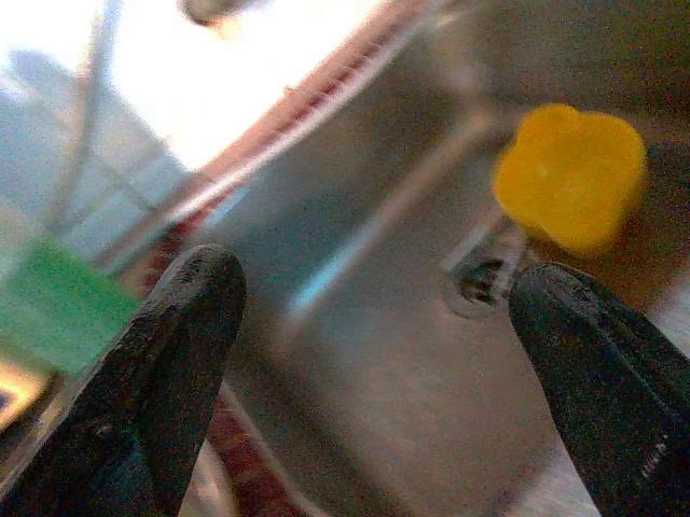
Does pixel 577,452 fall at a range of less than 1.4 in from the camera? No
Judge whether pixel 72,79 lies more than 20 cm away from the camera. Yes
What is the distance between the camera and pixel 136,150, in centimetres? 40.3 cm
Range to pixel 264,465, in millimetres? 181 mm
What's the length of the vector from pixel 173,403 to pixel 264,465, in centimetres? 13.0 cm
